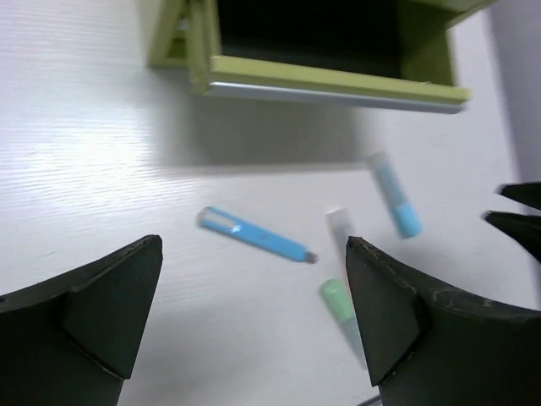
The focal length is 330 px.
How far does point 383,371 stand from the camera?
10.3cm

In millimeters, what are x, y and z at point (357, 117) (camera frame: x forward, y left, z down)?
(422, -118, -112)

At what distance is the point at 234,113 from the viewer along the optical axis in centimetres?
34.8

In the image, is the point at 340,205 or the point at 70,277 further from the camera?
the point at 340,205

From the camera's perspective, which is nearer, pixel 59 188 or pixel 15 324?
pixel 15 324

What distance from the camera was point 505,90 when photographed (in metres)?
0.594

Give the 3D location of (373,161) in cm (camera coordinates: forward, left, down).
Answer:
(42.6, -14.0, -5.8)

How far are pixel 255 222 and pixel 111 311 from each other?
0.249 m

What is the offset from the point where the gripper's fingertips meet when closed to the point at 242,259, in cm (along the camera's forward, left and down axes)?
(18.7, 1.7, 3.7)

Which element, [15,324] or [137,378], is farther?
[137,378]

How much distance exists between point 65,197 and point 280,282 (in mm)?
217

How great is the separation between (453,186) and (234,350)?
39.3 centimetres

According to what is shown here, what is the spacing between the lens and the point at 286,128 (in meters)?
0.374

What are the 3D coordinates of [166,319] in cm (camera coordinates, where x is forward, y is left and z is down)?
(30.0, 8.9, 10.2)

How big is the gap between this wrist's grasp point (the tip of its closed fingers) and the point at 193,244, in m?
0.180

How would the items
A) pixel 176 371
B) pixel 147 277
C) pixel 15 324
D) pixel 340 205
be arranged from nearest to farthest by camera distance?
pixel 15 324 < pixel 147 277 < pixel 176 371 < pixel 340 205

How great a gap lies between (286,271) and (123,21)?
0.293 meters

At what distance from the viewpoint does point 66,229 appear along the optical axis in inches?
10.74

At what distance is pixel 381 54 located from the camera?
0.330 meters

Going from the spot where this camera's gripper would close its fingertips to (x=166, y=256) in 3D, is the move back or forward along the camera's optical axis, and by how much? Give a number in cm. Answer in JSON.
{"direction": "forward", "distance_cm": 15.5}

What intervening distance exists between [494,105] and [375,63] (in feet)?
1.201

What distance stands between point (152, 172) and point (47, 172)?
0.083 meters

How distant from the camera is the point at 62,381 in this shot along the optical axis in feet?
0.258

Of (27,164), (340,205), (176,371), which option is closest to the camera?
(27,164)

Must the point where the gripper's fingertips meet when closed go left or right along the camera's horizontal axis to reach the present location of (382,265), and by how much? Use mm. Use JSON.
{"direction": "right", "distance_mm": 43}

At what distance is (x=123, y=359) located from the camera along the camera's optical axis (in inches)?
4.38

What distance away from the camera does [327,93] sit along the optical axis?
233 mm
